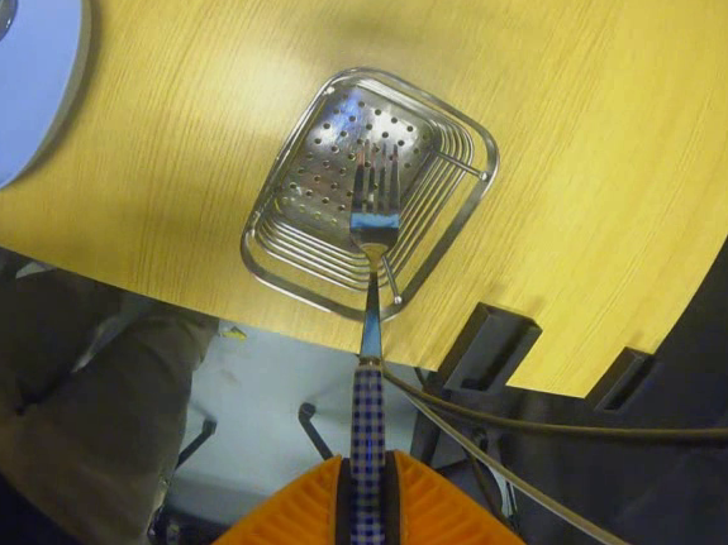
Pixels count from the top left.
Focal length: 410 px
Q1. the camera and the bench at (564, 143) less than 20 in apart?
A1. Yes.

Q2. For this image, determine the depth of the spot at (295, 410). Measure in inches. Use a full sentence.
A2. From the viewpoint of this photo, the spot at (295, 410) is 52.1 in away.

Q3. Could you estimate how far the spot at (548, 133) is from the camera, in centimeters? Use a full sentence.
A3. Measured from the camera, the spot at (548, 133) is 24.1 cm away.

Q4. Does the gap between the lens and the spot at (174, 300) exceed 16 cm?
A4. Yes.

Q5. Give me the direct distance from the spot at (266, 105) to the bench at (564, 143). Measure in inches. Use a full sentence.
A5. The Euclidean distance from the spot at (266, 105) to the bench at (564, 143) measures 7.6 in.

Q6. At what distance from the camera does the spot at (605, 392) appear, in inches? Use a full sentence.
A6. The range from the camera to the spot at (605, 392) is 13.2 in.

